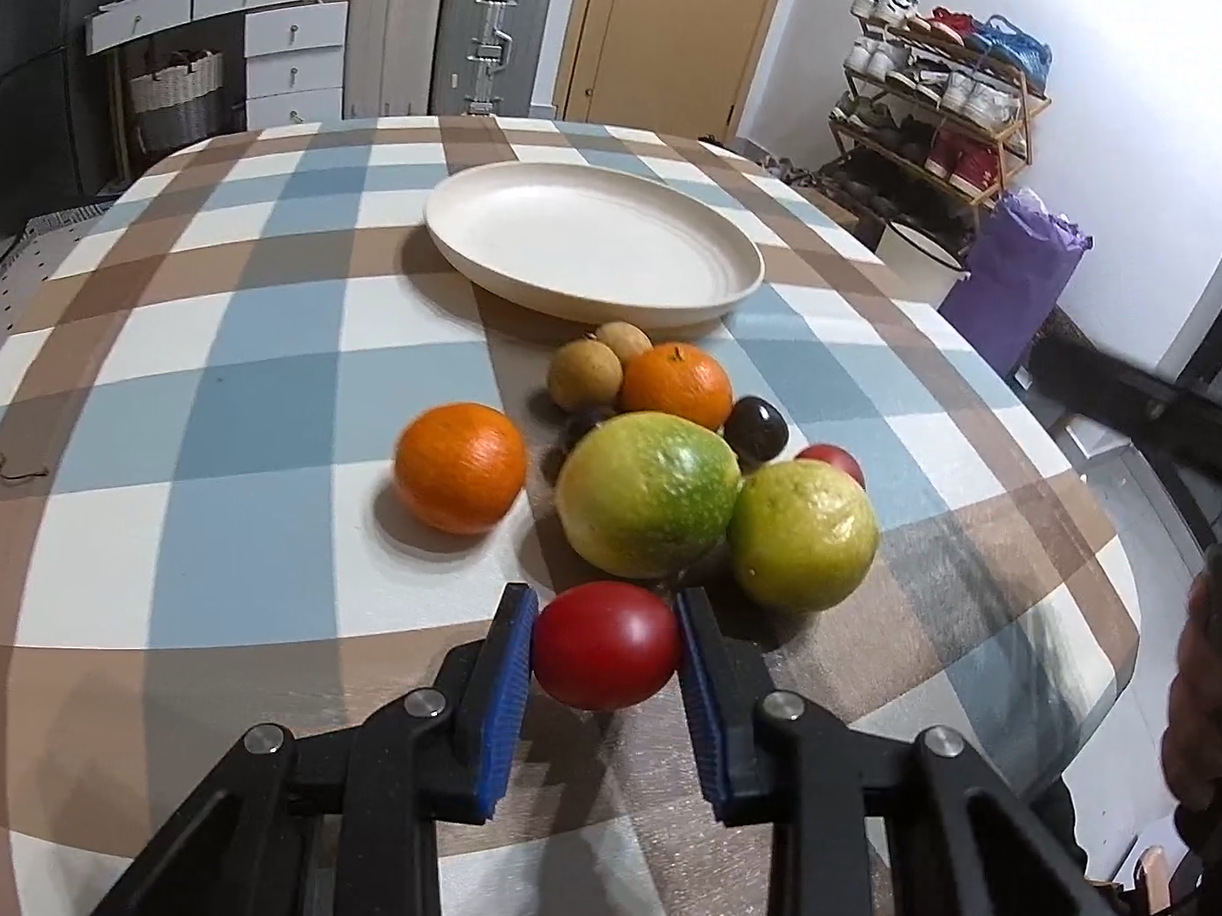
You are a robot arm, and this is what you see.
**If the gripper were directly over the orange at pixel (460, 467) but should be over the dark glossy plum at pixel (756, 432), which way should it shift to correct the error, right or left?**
right

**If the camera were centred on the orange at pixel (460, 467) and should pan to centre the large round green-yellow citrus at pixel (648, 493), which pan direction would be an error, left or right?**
left

